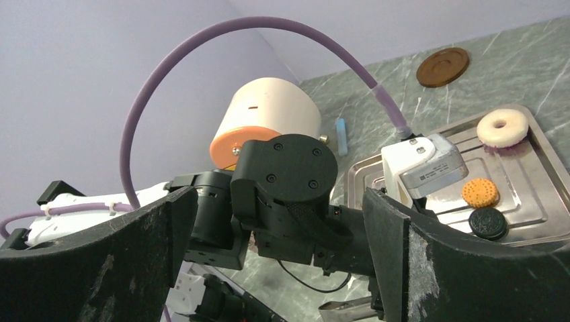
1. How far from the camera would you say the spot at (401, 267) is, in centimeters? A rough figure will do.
Roughly 10 cm.
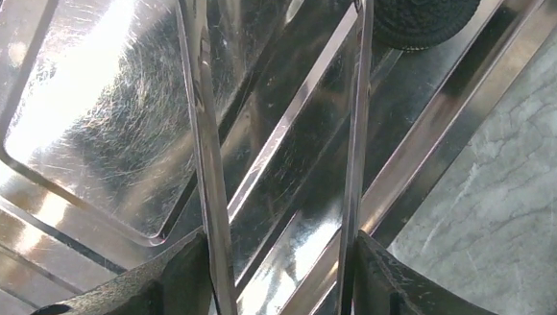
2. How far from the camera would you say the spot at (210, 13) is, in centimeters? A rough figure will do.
Roughly 17 cm.
